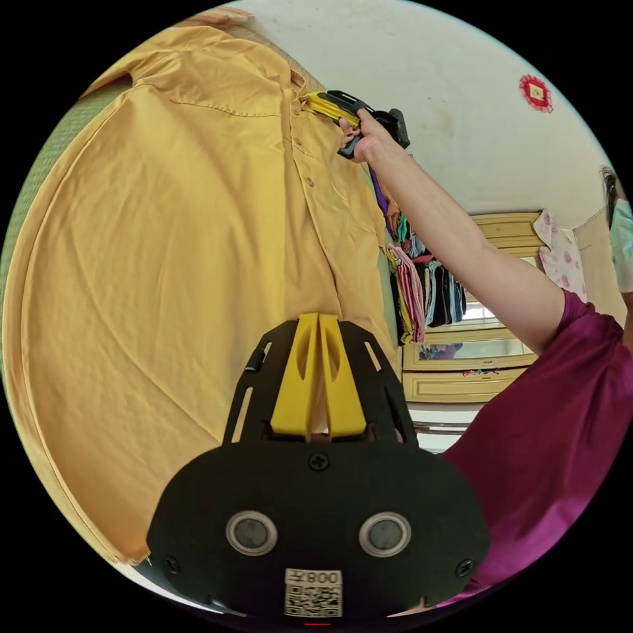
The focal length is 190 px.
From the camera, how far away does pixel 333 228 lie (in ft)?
1.04

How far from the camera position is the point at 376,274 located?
50.5 centimetres

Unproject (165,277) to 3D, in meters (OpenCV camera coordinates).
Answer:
(-0.105, -0.031, 0.099)

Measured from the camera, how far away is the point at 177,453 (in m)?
0.09

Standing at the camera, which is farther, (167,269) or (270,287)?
(270,287)

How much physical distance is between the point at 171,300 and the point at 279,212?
0.15 metres

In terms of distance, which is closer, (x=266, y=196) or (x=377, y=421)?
(x=377, y=421)

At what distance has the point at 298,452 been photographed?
4.9 cm

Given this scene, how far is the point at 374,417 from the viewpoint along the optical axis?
65 millimetres

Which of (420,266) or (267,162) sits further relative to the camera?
(420,266)

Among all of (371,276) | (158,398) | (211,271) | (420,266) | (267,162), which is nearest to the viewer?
(158,398)

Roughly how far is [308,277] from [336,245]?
0.13 m

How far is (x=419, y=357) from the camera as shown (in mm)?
1827

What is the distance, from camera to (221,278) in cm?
13.6

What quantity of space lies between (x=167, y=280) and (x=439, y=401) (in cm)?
240.1

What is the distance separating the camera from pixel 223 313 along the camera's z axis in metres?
0.14

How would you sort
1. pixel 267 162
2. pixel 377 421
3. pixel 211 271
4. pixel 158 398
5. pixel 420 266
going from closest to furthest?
pixel 377 421, pixel 158 398, pixel 211 271, pixel 267 162, pixel 420 266

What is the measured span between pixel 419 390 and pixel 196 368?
2.27 m

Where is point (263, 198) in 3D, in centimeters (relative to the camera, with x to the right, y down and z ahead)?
(-5.9, -13.4, 17.0)

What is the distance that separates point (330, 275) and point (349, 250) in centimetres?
14.4

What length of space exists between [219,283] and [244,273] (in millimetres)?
27

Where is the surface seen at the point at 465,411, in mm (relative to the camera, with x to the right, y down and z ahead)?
(1642, 996, 1513)

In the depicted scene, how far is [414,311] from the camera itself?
0.75m
